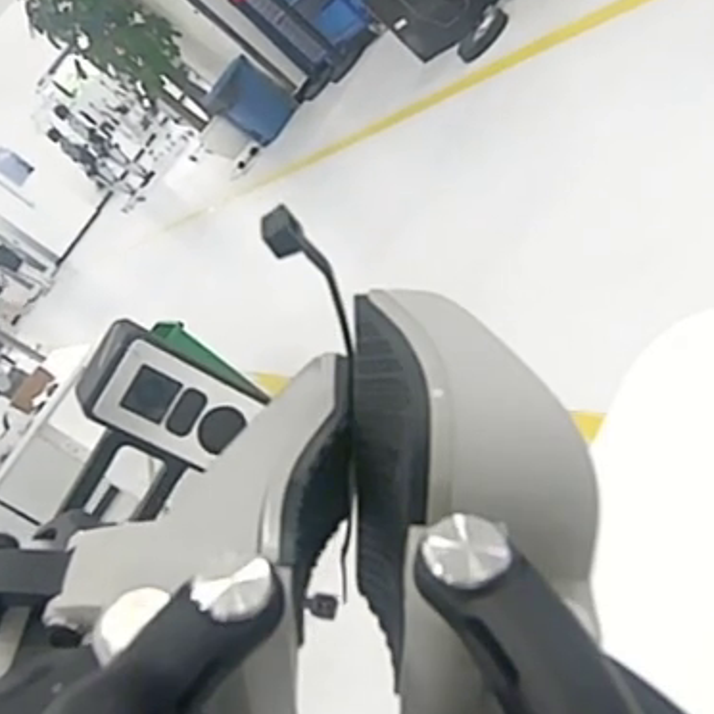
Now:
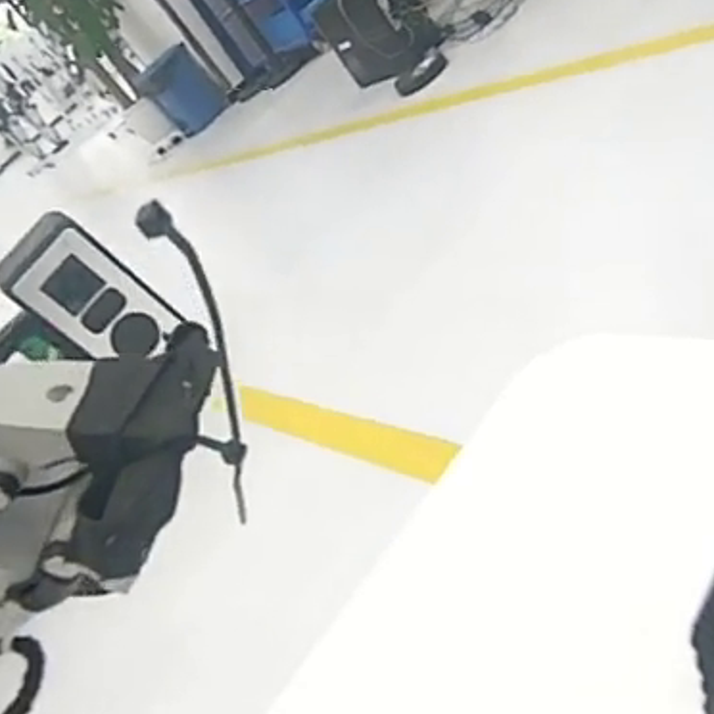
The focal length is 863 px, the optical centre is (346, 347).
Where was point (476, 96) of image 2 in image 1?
[544, 47]
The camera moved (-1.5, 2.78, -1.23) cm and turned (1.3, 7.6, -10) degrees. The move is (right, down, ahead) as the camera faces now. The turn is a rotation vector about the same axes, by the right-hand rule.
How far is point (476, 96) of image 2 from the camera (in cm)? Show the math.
In image 1: (544, 47)
Lens distortion: small
Without the rotation = (544, 47) rotated by (-1.3, -7.6, 10) degrees = (471, 104)
Shift in y = 104 - 96 = 8 px, too small to triangulate
Estimated depth: about 308.5 cm
